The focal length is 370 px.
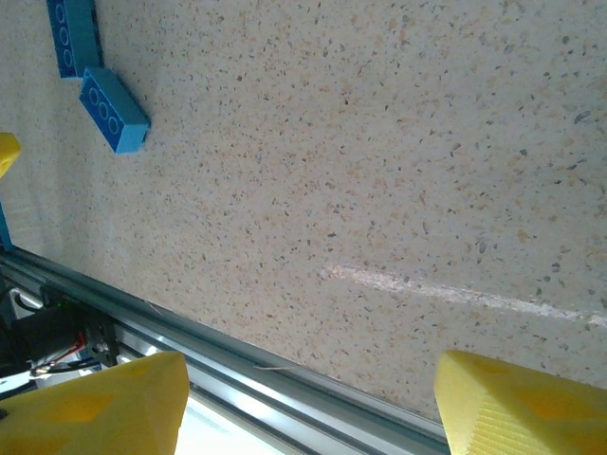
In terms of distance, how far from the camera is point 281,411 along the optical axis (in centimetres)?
28.3

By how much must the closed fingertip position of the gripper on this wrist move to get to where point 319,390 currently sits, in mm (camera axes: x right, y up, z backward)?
(9, -77, -167)

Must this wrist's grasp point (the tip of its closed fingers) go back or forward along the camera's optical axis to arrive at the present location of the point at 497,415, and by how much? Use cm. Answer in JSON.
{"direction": "back", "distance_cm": 2.8}

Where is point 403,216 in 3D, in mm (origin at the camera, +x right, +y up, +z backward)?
(49, 7, -184)

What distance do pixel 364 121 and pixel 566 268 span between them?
4.28 inches

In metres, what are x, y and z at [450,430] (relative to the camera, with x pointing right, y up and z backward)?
(0.033, -0.046, -0.084)

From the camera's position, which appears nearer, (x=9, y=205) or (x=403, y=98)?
(x=403, y=98)

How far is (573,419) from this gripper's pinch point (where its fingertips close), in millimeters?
54

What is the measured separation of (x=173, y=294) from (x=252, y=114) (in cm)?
18.9

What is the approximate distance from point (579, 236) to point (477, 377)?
0.104 m

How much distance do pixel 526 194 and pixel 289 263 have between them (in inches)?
5.43

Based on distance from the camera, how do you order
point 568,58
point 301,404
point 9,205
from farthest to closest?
point 9,205, point 301,404, point 568,58

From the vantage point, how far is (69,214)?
43.0 centimetres

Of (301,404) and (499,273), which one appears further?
(301,404)

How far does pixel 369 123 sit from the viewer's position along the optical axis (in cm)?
18.3

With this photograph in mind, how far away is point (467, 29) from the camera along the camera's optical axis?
0.148 meters

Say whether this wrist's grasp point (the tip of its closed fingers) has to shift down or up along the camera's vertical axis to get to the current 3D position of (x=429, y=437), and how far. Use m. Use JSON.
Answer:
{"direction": "down", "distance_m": 0.087}

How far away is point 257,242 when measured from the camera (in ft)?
0.825

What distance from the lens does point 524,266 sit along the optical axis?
0.157 meters

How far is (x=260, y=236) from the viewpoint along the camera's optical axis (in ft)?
0.815

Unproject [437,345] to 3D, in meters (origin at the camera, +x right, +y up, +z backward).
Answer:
(0.068, -0.059, -0.190)

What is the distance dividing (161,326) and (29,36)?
32.8 centimetres

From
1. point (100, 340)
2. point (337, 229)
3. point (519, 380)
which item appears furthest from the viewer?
point (100, 340)

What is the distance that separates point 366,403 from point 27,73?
477 millimetres

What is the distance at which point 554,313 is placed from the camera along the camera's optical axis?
154 millimetres

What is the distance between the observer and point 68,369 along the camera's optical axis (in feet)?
1.559

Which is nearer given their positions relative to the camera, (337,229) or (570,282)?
(570,282)
